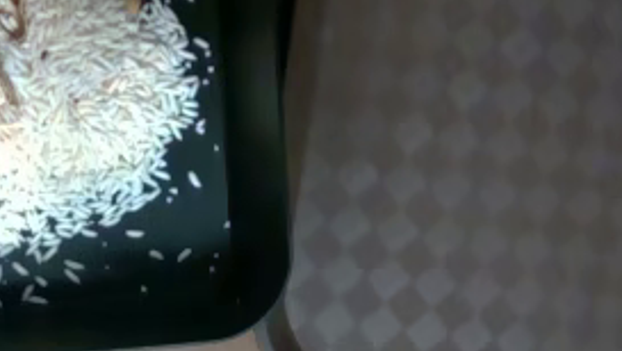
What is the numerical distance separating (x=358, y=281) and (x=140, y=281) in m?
0.080

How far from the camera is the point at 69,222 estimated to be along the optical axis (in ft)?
0.796

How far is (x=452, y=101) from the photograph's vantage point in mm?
285

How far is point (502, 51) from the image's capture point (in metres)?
0.290

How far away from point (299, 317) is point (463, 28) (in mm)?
119

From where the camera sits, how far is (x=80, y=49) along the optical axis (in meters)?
0.241

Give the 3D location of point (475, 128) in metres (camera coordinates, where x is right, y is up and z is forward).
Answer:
(0.057, 0.016, 0.288)

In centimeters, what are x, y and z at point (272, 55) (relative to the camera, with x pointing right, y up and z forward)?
(-1.3, 3.7, 23.5)

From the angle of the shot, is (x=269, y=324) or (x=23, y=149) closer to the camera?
(x=23, y=149)

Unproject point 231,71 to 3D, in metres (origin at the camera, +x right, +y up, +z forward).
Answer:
(-0.028, 0.035, 0.257)

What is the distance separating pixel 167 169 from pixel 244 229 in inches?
1.32

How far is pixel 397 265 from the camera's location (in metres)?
0.279

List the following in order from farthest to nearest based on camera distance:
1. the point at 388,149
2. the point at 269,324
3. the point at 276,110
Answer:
the point at 388,149
the point at 269,324
the point at 276,110

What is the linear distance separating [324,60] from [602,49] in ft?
0.346

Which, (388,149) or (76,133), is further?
(388,149)

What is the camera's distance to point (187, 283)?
25.5 cm

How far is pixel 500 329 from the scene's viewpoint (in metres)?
0.292

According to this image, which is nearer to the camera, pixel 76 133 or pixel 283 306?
pixel 76 133

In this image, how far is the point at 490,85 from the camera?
0.289 meters

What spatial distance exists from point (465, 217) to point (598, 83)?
7.0 centimetres

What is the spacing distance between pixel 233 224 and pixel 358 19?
0.277ft

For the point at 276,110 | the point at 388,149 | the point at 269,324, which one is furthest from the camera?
the point at 388,149

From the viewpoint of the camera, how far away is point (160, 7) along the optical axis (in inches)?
9.91
